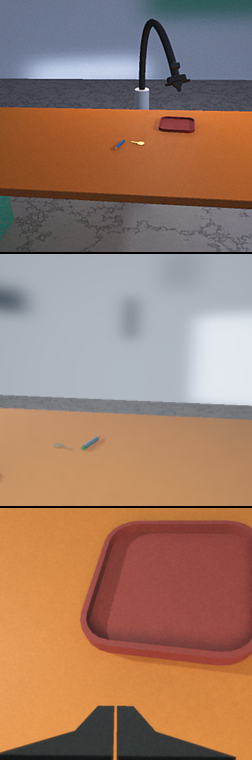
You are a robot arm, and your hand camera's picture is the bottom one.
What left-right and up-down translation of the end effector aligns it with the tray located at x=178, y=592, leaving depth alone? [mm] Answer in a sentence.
Before approaching the tray located at x=178, y=592, the arm must first move 59 millimeters to the right and 28 millimeters up.
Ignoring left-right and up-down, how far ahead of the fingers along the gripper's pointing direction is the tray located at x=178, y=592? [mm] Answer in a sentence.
Measured along the approach axis, the fingertips are short of the tray located at x=178, y=592 by 177 millimeters.
